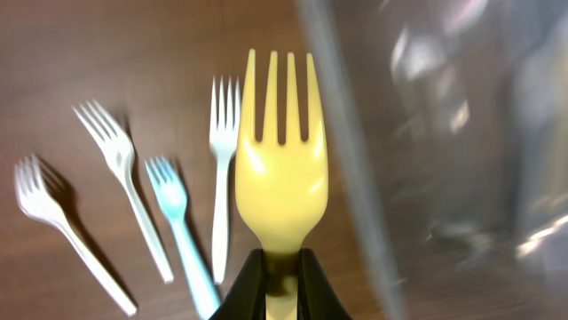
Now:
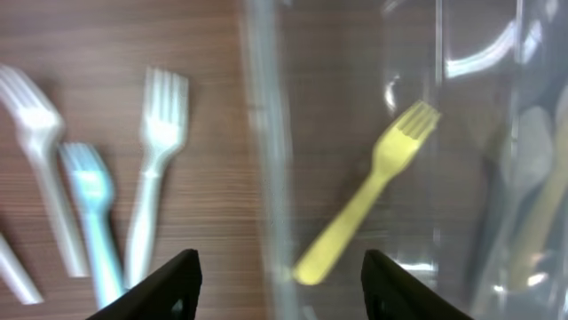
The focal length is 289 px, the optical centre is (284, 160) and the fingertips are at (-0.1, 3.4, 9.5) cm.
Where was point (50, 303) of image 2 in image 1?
[144, 311]
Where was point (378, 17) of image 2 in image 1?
out of view
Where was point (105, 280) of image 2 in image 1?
[195, 278]
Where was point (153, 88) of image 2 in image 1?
[217, 99]
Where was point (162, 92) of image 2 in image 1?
[226, 101]
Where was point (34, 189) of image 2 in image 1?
[117, 211]
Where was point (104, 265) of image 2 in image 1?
[193, 265]
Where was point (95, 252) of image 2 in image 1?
[182, 254]
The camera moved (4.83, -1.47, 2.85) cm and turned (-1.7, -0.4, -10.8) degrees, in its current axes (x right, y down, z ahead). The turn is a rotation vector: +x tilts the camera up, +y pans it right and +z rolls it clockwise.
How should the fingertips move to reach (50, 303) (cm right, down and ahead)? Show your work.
Match in image 1: (144, 311)
Lens distortion: small
Without the rotation = (144, 311) rotated by (1.7, 0.4, 10.8) degrees = (124, 272)
Parallax in x = 124 - 50 = 74 px
Pixels from centre = 124 - 284 = -160 px
Depth = (focal length * move right - pixels from centre * move ahead) / parallax = (289 * 4.83 - (-160) * 2.85) / 74 = (1395.87 - (-456)) / 74 = 1851.87 / 74 = 25.0 cm
Right of the camera ≈ -20.5 cm
Down from the camera ≈ 12.5 cm
From the fingertips = (right, down, depth) - fingertips = (-20.5, 12.5, 25.0) - (-0.1, 3.4, 9.5) = (-20.4, 9.1, 15.5) cm
Between the fingers? no
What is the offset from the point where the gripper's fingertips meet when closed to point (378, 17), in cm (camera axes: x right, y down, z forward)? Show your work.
Match in image 1: out of view, so can't triangulate
Depth by eye ≈ 20.0 cm
Right of the camera = (x - centre x) * depth / focal length = (378 - 284) * 20.0 / 289 = 6.5 cm
Down from the camera = (y - centre y) * depth / focal length = (17 - 160) * 20.0 / 289 = -9.9 cm
From the fingertips = (right, down, depth) - fingertips = (6.5, -9.9, 20.0) - (-0.1, 3.4, 9.5) = (6.6, -13.3, 10.5) cm
Between the fingers? no
